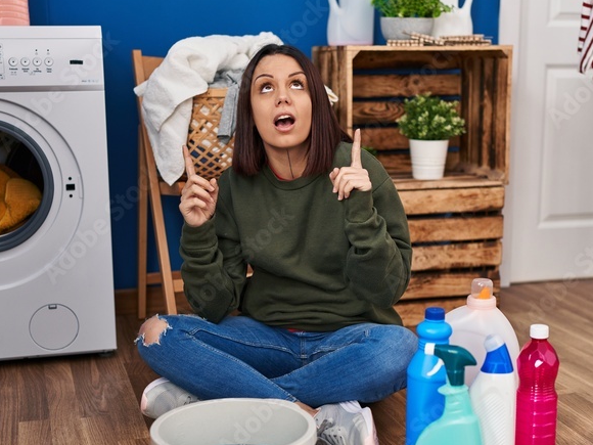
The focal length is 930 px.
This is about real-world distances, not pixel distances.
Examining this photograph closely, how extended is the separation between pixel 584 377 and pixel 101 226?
122 cm

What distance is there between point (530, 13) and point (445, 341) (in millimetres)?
1829

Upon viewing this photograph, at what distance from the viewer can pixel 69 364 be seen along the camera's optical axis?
2341 millimetres

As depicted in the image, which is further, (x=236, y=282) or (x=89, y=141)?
(x=89, y=141)

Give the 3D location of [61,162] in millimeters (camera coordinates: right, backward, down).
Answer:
(-565, -2270, -144)

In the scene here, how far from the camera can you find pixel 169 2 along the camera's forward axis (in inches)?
108

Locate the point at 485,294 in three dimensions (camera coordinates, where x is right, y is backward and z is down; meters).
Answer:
(0.34, -1.68, 0.13)

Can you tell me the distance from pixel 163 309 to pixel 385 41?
107cm

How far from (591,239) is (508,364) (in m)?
1.89

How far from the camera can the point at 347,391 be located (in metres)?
1.73

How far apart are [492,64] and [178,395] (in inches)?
61.8

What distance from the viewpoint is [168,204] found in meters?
2.85

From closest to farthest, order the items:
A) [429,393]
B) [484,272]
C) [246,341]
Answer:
1. [429,393]
2. [246,341]
3. [484,272]

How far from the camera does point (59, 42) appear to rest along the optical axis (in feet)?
7.32

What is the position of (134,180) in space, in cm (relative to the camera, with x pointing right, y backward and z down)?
(-48, -280, -12)

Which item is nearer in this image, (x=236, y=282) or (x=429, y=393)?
(x=429, y=393)

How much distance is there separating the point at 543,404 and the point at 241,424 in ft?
1.67

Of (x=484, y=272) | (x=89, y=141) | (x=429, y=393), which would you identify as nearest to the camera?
(x=429, y=393)

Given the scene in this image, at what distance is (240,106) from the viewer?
5.87 feet

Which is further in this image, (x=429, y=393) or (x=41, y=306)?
(x=41, y=306)

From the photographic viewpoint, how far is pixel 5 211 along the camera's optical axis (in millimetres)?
2281

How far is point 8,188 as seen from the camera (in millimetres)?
2299

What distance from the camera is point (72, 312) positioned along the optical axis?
2.31 metres
